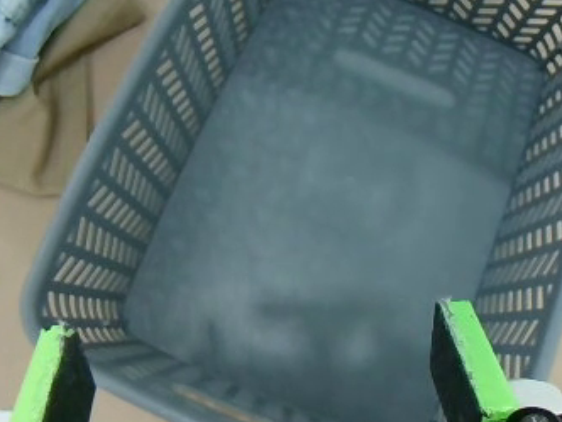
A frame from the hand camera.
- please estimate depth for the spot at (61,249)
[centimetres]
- 27.5 centimetres
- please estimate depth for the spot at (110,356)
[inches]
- 12.0 inches
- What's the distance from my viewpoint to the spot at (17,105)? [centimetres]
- 38.3 centimetres
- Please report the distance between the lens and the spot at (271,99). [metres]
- 0.407 metres
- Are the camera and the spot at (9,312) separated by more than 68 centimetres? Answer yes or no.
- No
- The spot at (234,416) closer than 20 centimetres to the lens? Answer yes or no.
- No
